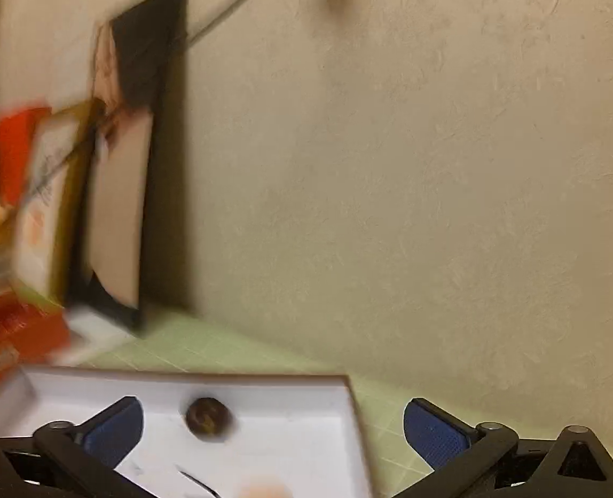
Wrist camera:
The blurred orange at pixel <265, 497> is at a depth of 24.1 cm.
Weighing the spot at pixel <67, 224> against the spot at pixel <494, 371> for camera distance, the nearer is the spot at pixel <494, 371>.
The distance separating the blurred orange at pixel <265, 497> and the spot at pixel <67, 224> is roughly 47.2 cm.
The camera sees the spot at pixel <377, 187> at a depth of 38.7 cm.
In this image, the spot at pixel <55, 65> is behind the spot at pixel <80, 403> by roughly 36.3 cm.
